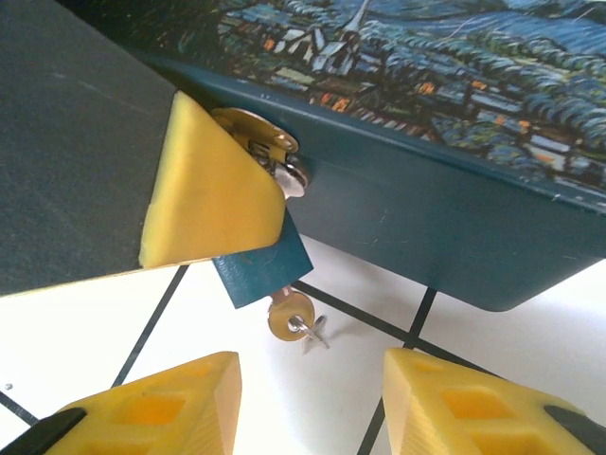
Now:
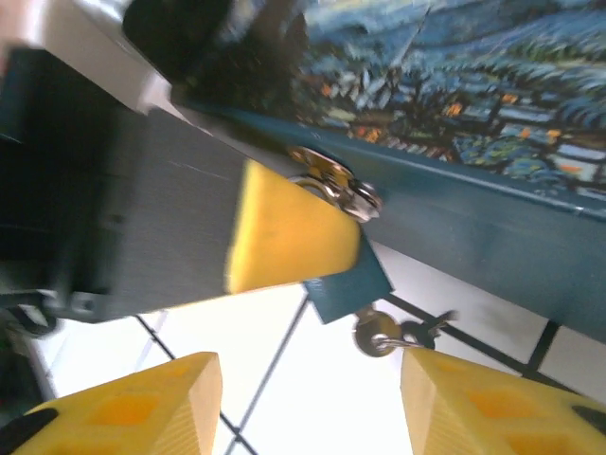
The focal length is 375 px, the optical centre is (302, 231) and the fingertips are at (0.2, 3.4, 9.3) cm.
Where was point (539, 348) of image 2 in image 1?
[419, 316]
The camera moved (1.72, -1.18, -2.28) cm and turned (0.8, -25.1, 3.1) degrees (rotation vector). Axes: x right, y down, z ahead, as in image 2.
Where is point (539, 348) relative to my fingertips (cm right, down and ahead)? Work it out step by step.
Match in image 1: (419, 316)
Lens distortion: small
Without the rotation = (419, 316) rotated by (-0.8, 25.1, -3.1) degrees = (653, 334)
Shift in x = 653 - 539 = 114 px
Pixels from centre = 653 - 302 = 351 px
Depth = (focal length * move right - pixels from centre * move ahead) / shift = (375 * 1.72 - 351 * (-2.28)) / 114 = (645 - (-800.28)) / 114 = 1445.28 / 114 = 12.7 cm
Right of the camera = (x - centre x) * depth / focal length = (539 - 302) * 12.7 / 375 = 8.0 cm
Down from the camera = (y - centre y) * depth / focal length = (348 - 231) * 12.7 / 375 = 4.0 cm
From the fingertips = (right, down, depth) - fingertips = (8.0, 4.0, 12.7) - (0.2, 3.4, 9.3) = (7.8, 0.6, 3.4) cm
Is that point where the fingertips would close? no
